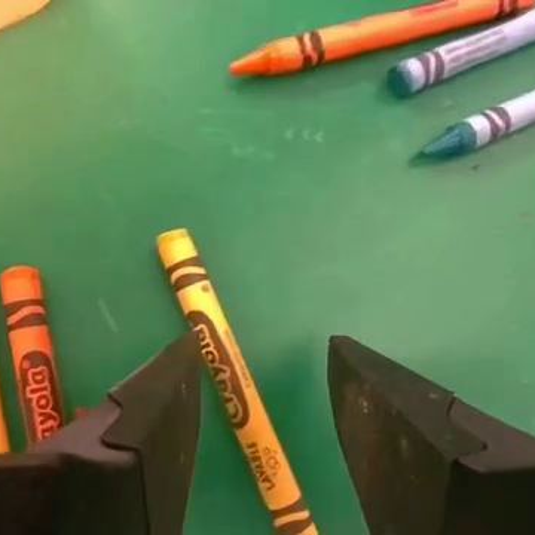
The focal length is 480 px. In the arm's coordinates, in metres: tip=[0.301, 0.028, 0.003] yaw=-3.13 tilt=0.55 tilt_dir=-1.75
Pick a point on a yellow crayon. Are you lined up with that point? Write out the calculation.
Yellow crayon: pixel (217, 357)
Spot straight below the gripper: (259, 356)
Gap right in the picture ~ -0.011 m
Gap up in the picture ~ 0.000 m
Picture right, in the arm's axes = (cos(yaw), sin(yaw)) = (cos(-3.13), sin(-3.13)) = (-1.000, -0.012)
Picture up, in the arm's axes = (-sin(yaw), cos(yaw)) = (0.012, -1.000)
Move = gap right * picture right + gap up * picture up = -0.011 * (-1.000, -0.012) + 0.000 * (0.012, -1.000) = (0.011, 0.000) m
Target = tip + move = (0.301, 0.028) + (0.011, 0.000) = (0.312, 0.028) m
Distance to move = sqrt(0.011**2 + 0.000**2) = 0.011 m
Lined up (within 0.02 m)? 0.011 < 0.02, so yes
